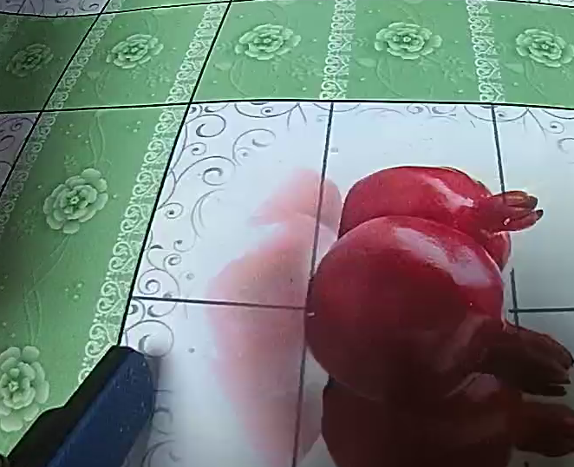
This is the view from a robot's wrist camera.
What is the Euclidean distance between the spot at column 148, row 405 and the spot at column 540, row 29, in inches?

6.8 in

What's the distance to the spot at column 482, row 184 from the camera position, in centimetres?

13.5 cm

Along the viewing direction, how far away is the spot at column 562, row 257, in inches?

4.8 in

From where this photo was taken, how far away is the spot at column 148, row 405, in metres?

0.113 m

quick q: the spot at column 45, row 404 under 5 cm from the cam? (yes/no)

no

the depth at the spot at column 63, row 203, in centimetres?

15.2 cm

